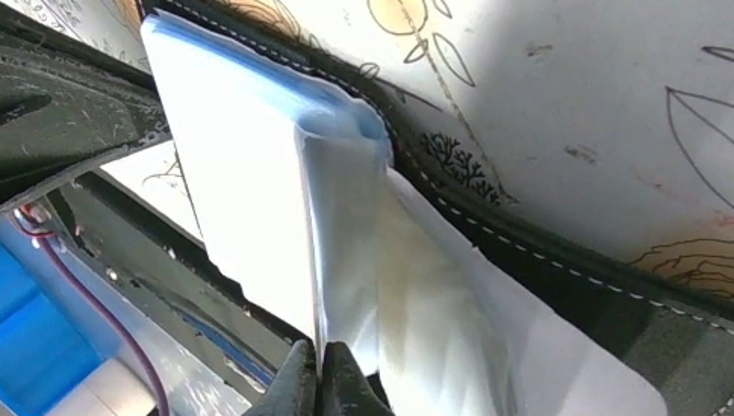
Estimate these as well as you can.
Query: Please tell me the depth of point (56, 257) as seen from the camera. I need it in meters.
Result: 0.48 meters.
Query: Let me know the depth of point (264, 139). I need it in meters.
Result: 0.15 meters.
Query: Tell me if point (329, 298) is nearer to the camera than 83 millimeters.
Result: No.
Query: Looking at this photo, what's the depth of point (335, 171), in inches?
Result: 5 inches.
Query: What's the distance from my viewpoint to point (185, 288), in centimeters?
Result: 32 centimeters.
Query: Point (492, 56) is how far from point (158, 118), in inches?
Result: 4 inches.
